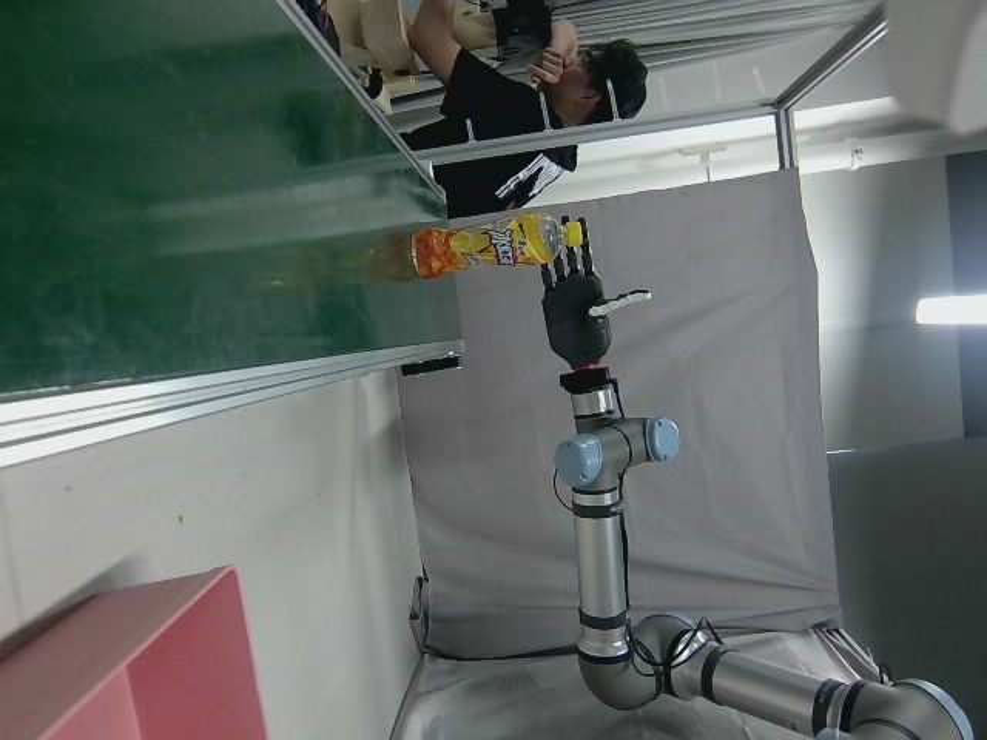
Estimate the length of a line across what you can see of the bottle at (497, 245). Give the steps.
Physical size ≈ 6.0 cm
Edges: (495, 221), (500, 264)
Apparent size = √((500 - 495)² + (264 - 221)²) = 43 px
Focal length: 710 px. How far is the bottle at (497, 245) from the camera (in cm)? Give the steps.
Distance = focal length · physical size / apparent size = 710 · 6.0 / 43 = 99.1 cm
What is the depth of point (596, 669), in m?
1.13
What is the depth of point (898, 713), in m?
0.92
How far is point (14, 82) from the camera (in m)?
0.22
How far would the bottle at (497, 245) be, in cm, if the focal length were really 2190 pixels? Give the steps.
Distance = focal length · physical size / apparent size = 2190 · 6.0 / 43 = 305.6 cm
